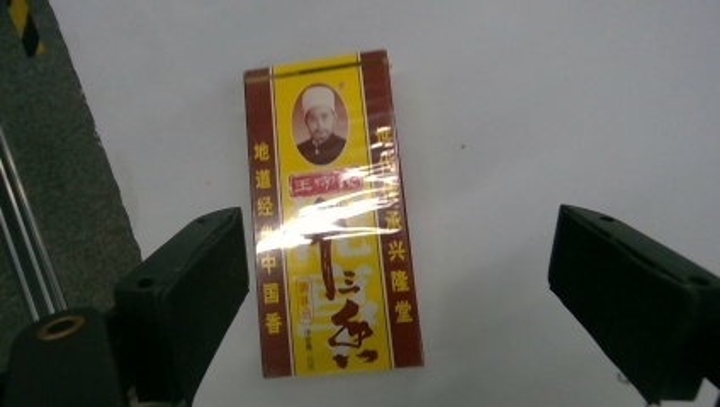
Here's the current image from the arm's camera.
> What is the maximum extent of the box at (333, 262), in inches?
4.7 inches
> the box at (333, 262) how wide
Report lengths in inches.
2.3 inches
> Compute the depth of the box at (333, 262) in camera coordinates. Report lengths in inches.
5.3 inches
